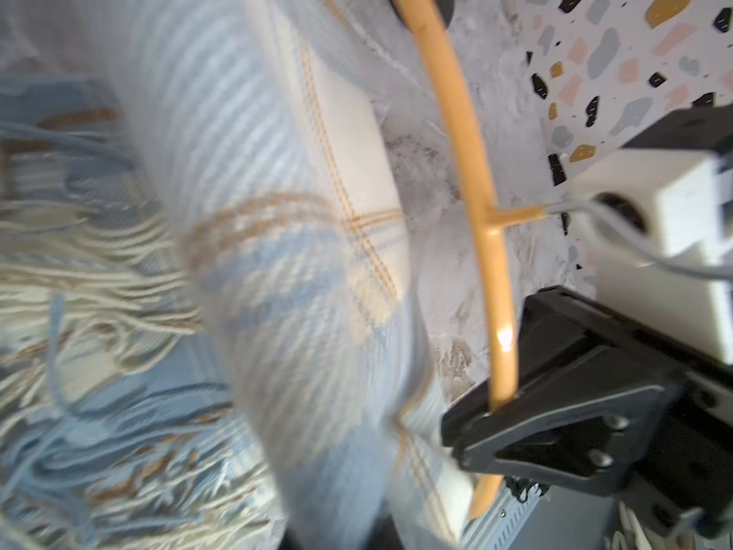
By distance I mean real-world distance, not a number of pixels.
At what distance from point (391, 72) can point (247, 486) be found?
0.391 metres

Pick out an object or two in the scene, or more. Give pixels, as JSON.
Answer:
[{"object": "hanger", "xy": [486, 238]}]

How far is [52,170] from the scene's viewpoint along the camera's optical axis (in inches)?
6.47

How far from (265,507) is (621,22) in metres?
0.761

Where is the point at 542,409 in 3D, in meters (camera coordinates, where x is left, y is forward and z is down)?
(-0.070, 0.127, 0.050)

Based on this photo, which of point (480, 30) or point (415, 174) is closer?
point (415, 174)

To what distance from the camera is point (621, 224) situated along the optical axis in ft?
0.377

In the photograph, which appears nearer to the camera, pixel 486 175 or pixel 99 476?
pixel 486 175

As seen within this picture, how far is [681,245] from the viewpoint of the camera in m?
0.108

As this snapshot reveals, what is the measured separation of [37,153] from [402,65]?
1.090 ft

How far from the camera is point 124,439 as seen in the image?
0.174 meters

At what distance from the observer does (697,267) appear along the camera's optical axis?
0.112 m

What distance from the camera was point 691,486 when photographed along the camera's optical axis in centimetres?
13.2

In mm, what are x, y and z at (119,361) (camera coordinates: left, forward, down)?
(151, 175, 49)

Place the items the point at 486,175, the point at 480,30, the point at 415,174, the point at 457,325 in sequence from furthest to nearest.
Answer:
the point at 480,30 → the point at 457,325 → the point at 415,174 → the point at 486,175

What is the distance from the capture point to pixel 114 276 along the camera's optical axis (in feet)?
0.580

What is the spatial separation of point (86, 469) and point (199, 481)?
0.215ft

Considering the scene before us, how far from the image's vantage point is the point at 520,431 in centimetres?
12.7
